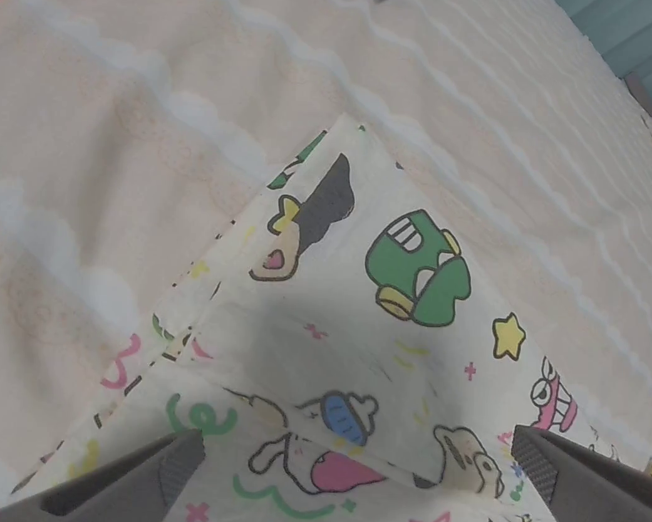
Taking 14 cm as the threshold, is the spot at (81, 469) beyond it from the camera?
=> no
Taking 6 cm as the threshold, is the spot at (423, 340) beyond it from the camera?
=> yes
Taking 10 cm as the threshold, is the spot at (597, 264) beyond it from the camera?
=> yes
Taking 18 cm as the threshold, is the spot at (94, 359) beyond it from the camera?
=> no
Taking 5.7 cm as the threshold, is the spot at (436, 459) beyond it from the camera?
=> yes
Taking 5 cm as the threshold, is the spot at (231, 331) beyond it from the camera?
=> yes
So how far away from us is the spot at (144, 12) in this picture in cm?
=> 13.4 cm
